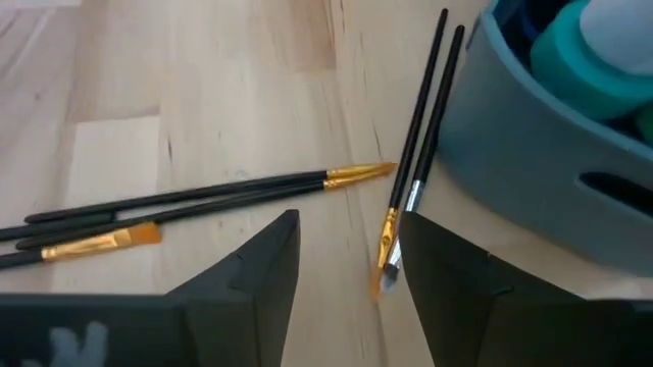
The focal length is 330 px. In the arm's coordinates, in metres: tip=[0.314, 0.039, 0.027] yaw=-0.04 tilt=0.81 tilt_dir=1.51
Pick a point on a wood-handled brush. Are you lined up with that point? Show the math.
Wood-handled brush: at (139, 234)
Going straight down, the gripper lands at: (346, 266)
Gap right in the picture ≈ -0.090 m
Gap up in the picture ≈ 0.011 m
Picture right, in the arm's axes = (cos(yaw), sin(yaw)) = (cos(-0.04), sin(-0.04)) = (0.999, -0.040)
Picture up, in the arm's axes = (-sin(yaw), cos(yaw)) = (0.040, 0.999)
Move = gap right × picture right + gap up × picture up = -0.090 × (0.999, -0.040) + 0.011 × (0.040, 0.999) = (-0.089, 0.015) m
Goal = tip + move = (0.314, 0.039) + (-0.089, 0.015) = (0.225, 0.054) m
Distance to move = √((-0.089)² + 0.015²) = 0.090 m
Lined up (within 0.02 m)? 0.090 ≥ 0.02, so no
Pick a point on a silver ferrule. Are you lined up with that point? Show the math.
Silver ferrule: at (418, 185)
Going straight down, the gripper lands at: (346, 266)
Gap right in the picture ≈ 0.035 m
Gap up in the picture ≈ 0.036 m
Picture right, in the arm's axes = (cos(yaw), sin(yaw)) = (cos(-0.04), sin(-0.04)) = (0.999, -0.040)
Picture up, in the arm's axes = (-sin(yaw), cos(yaw)) = (0.040, 0.999)
Move = gap right × picture right + gap up × picture up = 0.035 × (0.999, -0.040) + 0.036 × (0.040, 0.999) = (0.036, 0.035) m
Goal = tip + move = (0.314, 0.039) + (0.036, 0.035) = (0.350, 0.074) m
Distance to move = √(0.036² + 0.035²) = 0.050 m
Lined up (within 0.02 m)? 0.050 ≥ 0.02, so no
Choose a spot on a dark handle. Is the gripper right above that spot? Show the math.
Dark handle: at (26, 258)
Going straight down, the gripper lands at: (346, 266)
Gap right in the picture ≈ -0.134 m
Gap up in the picture ≈ 0.002 m
Picture right, in the arm's axes = (cos(yaw), sin(yaw)) = (cos(-0.04), sin(-0.04)) = (0.999, -0.040)
Picture up, in the arm's axes = (-sin(yaw), cos(yaw)) = (0.040, 0.999)
Move = gap right × picture right + gap up × picture up = -0.134 × (0.999, -0.040) + 0.002 × (0.040, 0.999) = (-0.134, 0.007) m
Goal = tip + move = (0.314, 0.039) + (-0.134, 0.007) = (0.180, 0.046) m
Distance to move = √((-0.134)² + 0.007²) = 0.134 m
Lined up (within 0.02 m)? 0.134 ≥ 0.02, so no
